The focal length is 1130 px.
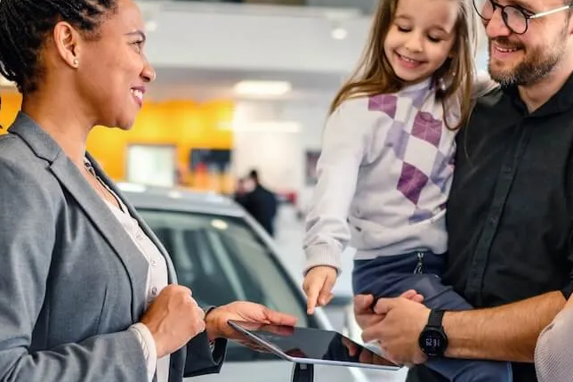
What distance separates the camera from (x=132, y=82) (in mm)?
1392

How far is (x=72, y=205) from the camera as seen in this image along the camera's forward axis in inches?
52.0

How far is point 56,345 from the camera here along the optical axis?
1297 millimetres

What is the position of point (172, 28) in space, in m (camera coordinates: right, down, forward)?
(-1.26, -1.79, 12.75)

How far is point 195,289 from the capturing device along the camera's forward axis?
9.60 feet

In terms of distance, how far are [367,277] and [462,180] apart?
246 mm

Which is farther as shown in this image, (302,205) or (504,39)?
(302,205)

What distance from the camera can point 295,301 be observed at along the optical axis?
2.99 meters

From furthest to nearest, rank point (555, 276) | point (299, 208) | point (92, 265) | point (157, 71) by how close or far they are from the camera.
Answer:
point (299, 208)
point (157, 71)
point (555, 276)
point (92, 265)

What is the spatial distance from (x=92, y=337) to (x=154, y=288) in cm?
16

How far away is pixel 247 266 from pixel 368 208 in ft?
3.84

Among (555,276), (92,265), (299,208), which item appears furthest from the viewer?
(299,208)

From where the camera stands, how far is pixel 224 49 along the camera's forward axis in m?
12.9

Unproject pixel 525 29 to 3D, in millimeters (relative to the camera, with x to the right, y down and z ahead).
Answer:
(349, -235, 1644)

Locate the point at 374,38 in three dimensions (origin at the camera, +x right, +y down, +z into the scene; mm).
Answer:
(155, -268, 2001)

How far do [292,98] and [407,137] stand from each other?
48.1 feet

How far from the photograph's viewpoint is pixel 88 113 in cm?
139

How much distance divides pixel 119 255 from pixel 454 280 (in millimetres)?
663

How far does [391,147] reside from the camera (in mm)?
1924

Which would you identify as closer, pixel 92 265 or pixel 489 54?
pixel 92 265

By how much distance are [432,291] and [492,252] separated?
12 cm

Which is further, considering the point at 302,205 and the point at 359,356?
the point at 302,205

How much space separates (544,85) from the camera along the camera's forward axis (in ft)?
5.56
